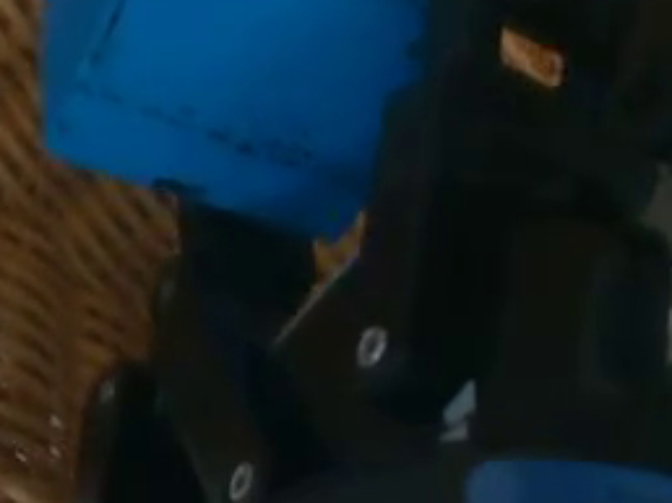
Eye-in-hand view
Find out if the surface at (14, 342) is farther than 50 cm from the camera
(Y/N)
N
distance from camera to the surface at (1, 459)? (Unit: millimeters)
roughly 279 mm
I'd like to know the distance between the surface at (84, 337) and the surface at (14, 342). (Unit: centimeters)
roughly 2.3 cm
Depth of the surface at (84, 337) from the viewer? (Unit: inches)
roughly 12.2 in
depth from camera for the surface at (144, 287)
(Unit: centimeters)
roughly 32.0 cm
